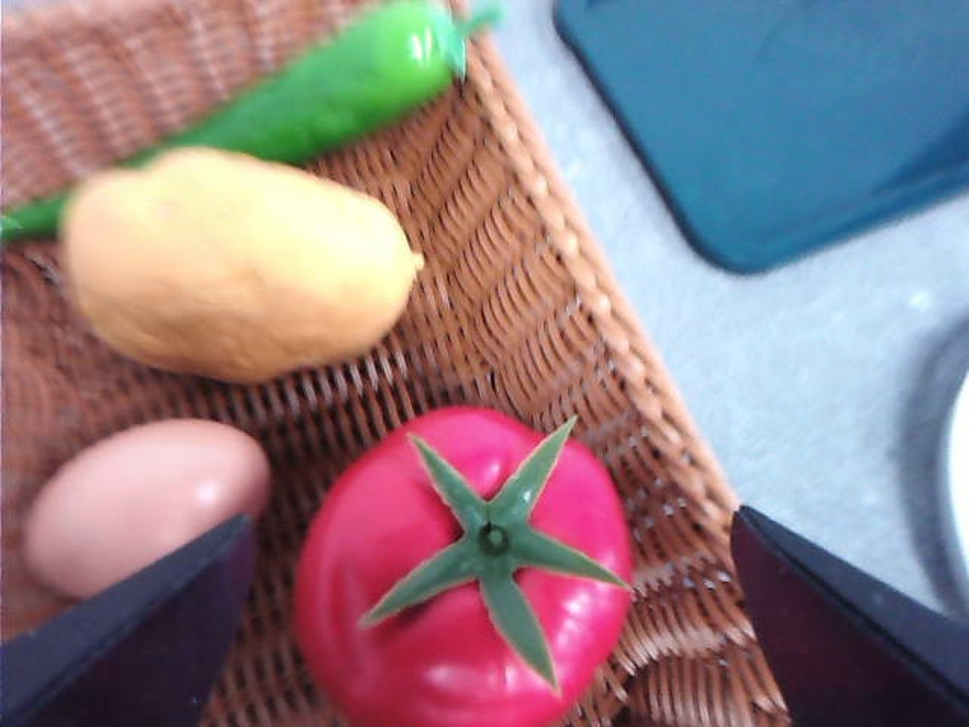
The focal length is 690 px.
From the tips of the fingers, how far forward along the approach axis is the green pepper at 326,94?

Roughly 13.3 centimeters

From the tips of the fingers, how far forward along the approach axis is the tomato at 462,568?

Roughly 1.6 centimeters

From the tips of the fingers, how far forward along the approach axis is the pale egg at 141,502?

Roughly 4.8 centimeters

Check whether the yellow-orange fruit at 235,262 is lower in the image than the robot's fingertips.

No

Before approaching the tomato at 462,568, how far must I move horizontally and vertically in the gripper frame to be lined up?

0.8 centimeters to the left, 2.0 centimeters down

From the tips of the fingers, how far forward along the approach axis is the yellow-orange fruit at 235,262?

Roughly 7.6 centimeters

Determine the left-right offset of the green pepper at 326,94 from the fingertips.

5.5 centimeters to the left

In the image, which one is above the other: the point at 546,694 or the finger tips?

The finger tips

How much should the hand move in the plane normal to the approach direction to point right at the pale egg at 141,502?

9.1 centimeters to the left, 2.4 centimeters down

